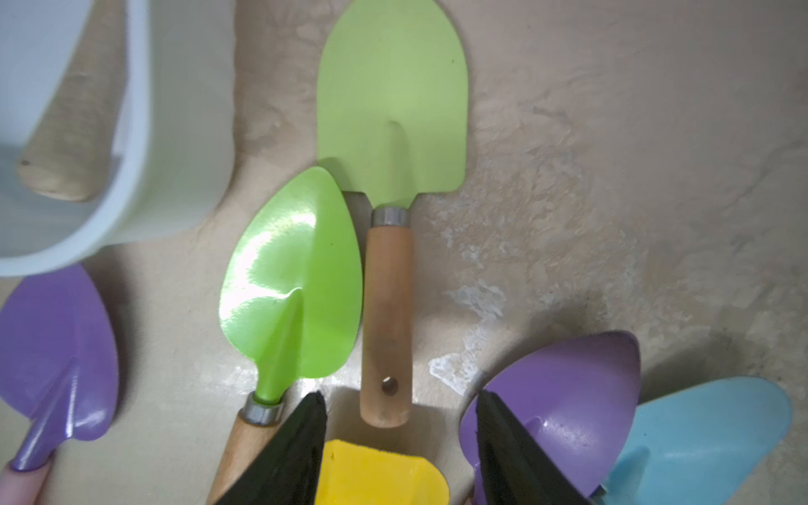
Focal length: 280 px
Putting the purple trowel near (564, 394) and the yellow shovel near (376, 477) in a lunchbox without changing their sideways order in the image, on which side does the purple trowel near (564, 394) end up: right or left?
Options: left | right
right
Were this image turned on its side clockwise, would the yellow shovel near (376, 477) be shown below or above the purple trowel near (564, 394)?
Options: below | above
above
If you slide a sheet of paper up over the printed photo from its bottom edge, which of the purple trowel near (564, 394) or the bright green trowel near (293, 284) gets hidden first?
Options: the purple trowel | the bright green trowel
the purple trowel
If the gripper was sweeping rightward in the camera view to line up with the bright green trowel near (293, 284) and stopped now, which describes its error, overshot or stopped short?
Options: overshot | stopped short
overshot
